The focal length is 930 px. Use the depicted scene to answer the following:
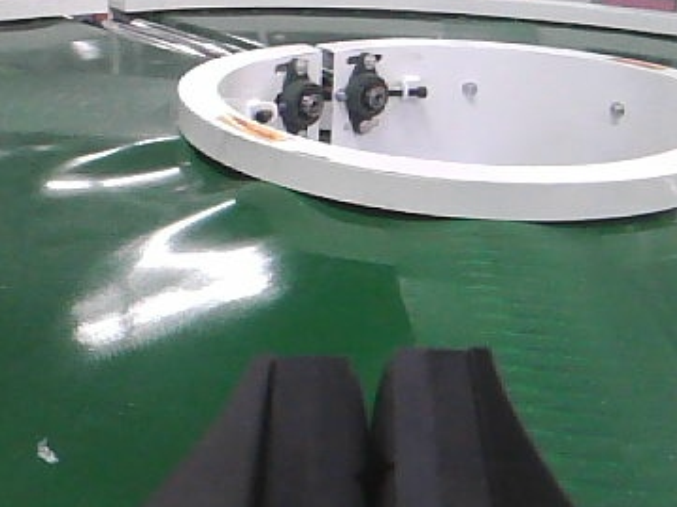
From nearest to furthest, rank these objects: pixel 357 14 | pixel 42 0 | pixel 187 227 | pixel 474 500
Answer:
pixel 474 500
pixel 187 227
pixel 42 0
pixel 357 14

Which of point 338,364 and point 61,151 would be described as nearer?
point 338,364

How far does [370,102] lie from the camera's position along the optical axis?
1.139m

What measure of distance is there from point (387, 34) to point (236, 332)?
1.035 meters

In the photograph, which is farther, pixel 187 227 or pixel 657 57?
pixel 657 57

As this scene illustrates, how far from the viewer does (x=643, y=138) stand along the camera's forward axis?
1.095 meters

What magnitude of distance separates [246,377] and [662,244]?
0.602m

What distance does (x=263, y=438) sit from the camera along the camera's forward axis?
10.4 centimetres

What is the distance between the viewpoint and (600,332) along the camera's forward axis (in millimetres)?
536

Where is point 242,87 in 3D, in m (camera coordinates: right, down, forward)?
(-0.103, -0.180, 0.996)

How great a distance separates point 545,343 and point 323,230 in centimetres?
19.9

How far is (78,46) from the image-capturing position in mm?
1226

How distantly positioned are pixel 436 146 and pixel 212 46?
344mm

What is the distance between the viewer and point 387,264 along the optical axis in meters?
0.608

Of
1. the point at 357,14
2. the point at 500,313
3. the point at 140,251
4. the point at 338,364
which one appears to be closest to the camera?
the point at 338,364

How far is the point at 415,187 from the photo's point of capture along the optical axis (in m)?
0.674

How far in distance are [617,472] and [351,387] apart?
0.334m

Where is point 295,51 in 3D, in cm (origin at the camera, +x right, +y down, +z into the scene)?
(-5.0, -23.8, 107.6)

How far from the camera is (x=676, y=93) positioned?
1.044 metres

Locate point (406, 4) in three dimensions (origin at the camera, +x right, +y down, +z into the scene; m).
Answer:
(0.126, -0.456, 1.660)

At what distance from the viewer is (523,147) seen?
3.929 ft

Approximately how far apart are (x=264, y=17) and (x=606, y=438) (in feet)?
4.071

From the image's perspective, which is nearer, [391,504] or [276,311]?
[391,504]
